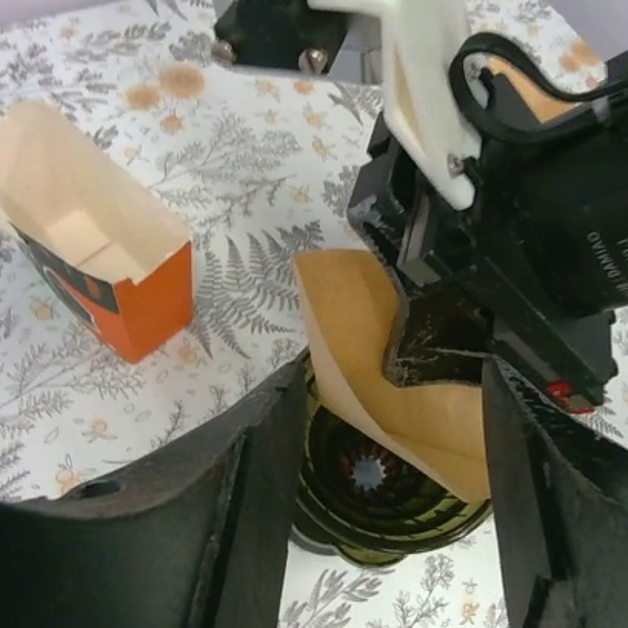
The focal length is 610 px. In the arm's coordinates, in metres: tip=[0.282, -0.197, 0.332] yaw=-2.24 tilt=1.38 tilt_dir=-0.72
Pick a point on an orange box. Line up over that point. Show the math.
Orange box: pixel (108, 248)
Where the gripper would land: (276, 544)
Offset right in the image ≈ -0.152 m
Offset up in the image ≈ 0.210 m
Image right, in the arm's axes = (cos(yaw), sin(yaw)) = (cos(-2.24), sin(-2.24)) = (-0.620, -0.784)
Image up, in the arm's axes = (-sin(yaw), cos(yaw)) = (0.784, -0.620)
Move = offset right × image right + offset up × image up = -0.152 × (-0.620, -0.784) + 0.210 × (0.784, -0.620) = (0.259, -0.011) m
Target = tip + move = (0.282, -0.197) + (0.259, -0.011) = (0.541, -0.208) m
Distance to move = √(0.259² + (-0.011)²) = 0.259 m
Lined up before moving (within 0.02 m)? 0.259 ≥ 0.02, so no
